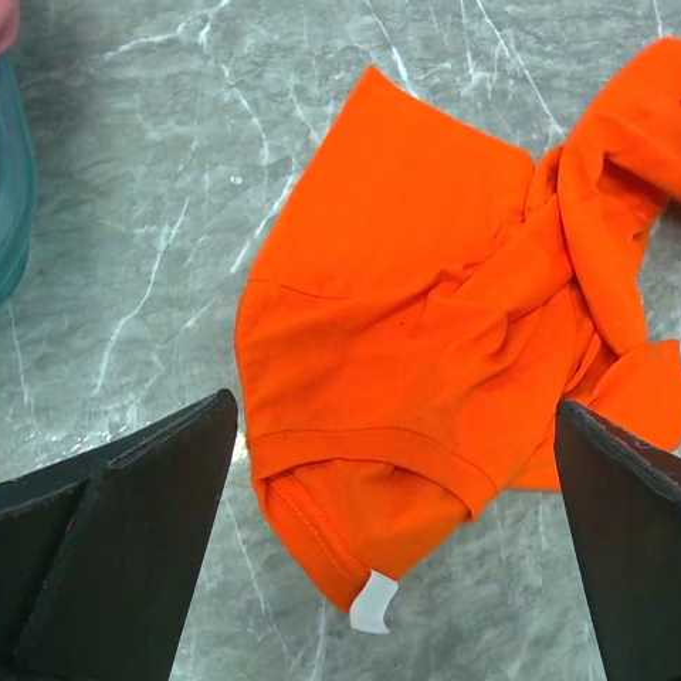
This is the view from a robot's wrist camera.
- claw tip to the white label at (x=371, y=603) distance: 7.0 in
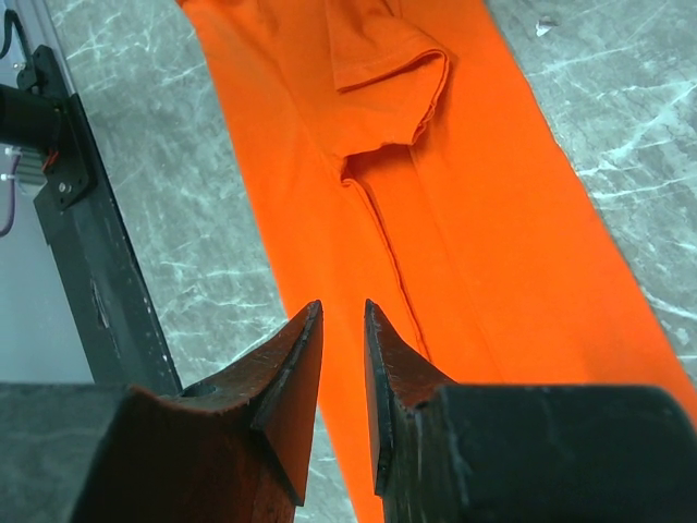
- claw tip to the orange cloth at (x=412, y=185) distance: 6.9 in
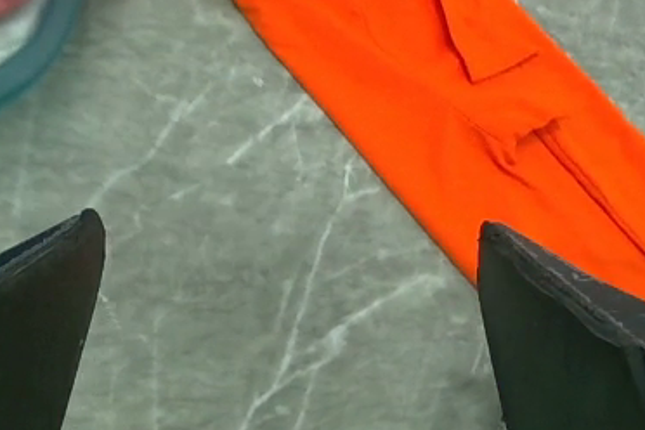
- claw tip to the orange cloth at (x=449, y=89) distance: 15.3 in
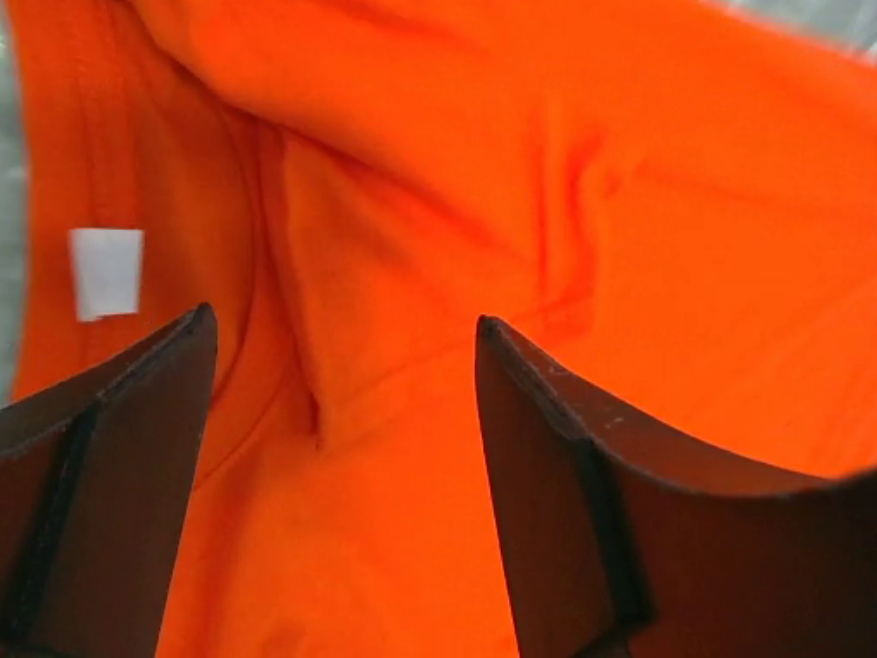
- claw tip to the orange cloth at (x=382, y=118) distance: 4.0 in
